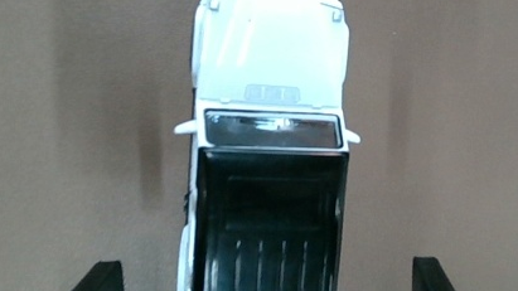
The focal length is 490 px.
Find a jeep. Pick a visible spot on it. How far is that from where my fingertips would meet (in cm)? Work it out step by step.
Where the fingertips would meet: pixel (270, 269), depth: about 16.4 cm
Jeep: pixel (267, 156), depth: about 13.5 cm
Forward = object depth - fingertip depth = 13.5 - 16.4 = -2.9 cm
Right of the fingertips: about 0.1 cm
Down from the fingertips: about -4.2 cm
Total distance = sqrt(forward^2 + right^2 + down^2) = sqrt((-2.9)^2 + 0.1^2 + (-4.2)^2) = 5.1 cm
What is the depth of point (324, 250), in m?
0.141
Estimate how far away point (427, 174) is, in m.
0.199
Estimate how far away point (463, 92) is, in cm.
19.8
